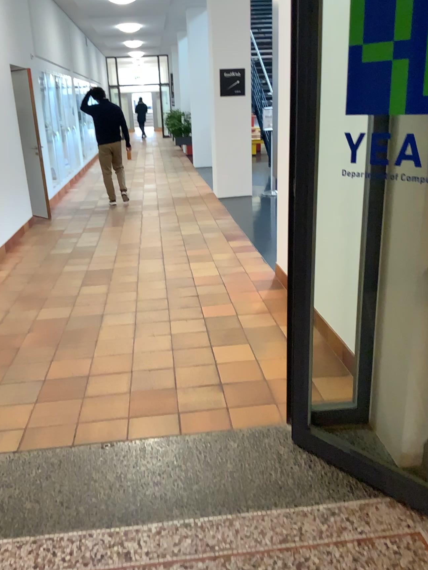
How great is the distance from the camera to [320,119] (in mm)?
3044

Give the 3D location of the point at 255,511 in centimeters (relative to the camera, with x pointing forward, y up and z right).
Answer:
(203, -87, 16)

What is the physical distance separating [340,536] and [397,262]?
1042mm

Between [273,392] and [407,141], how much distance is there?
1.59 meters

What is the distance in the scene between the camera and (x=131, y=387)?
2957 millimetres

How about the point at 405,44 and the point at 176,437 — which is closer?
the point at 405,44

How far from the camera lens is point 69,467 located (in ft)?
7.62

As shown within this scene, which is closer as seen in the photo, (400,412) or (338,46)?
(400,412)

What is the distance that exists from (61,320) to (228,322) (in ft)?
4.13

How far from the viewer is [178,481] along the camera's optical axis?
2.21 metres

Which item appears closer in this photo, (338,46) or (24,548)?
(24,548)

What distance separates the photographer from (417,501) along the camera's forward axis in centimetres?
198

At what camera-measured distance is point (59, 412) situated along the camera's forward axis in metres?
2.74

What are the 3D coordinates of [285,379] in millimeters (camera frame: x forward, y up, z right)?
(2398, -428, 323)

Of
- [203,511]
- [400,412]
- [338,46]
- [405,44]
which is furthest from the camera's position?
[338,46]

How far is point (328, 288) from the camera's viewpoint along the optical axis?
339cm

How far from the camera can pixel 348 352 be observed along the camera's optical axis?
324 centimetres

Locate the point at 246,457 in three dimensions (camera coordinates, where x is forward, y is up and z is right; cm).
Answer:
(235, -76, 14)

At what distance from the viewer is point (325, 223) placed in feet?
10.8

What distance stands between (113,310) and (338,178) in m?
1.97

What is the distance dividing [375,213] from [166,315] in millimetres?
2110

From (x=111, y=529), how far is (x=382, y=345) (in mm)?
1356

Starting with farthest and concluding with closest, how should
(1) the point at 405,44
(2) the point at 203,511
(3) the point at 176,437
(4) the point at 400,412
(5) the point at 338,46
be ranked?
(5) the point at 338,46, (3) the point at 176,437, (4) the point at 400,412, (2) the point at 203,511, (1) the point at 405,44
